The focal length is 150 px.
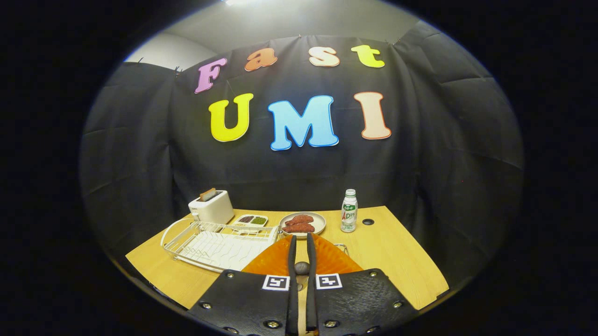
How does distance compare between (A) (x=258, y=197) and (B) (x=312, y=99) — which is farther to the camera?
(A) (x=258, y=197)

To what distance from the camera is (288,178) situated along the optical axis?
811 millimetres

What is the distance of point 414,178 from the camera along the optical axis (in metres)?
0.73

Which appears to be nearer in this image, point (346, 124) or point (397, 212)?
point (346, 124)

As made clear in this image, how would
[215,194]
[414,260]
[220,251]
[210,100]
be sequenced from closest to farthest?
[414,260], [220,251], [215,194], [210,100]

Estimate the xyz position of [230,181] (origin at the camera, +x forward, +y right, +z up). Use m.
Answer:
(0.841, -0.436, -0.053)

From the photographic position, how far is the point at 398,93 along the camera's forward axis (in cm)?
63.8

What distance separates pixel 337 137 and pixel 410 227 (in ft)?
2.71

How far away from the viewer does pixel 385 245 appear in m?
0.44

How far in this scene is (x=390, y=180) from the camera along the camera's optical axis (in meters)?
0.75

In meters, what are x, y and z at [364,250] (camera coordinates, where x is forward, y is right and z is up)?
(0.437, 0.212, -0.303)

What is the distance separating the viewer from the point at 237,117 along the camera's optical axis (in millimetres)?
769

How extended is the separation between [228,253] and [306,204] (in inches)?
19.96

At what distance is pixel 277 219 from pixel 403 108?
98.1cm

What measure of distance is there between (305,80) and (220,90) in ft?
1.80

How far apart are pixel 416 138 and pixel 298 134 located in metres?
0.67

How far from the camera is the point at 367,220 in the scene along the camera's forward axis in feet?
2.14

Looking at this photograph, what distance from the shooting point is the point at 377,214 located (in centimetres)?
69.3

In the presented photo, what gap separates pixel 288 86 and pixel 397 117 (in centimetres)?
63.0

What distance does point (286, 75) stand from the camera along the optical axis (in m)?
0.70

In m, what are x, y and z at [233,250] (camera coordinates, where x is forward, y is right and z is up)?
(0.459, -0.257, -0.327)

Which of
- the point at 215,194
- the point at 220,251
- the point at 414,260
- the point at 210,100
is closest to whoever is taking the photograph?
the point at 414,260

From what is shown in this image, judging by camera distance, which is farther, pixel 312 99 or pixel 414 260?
pixel 312 99
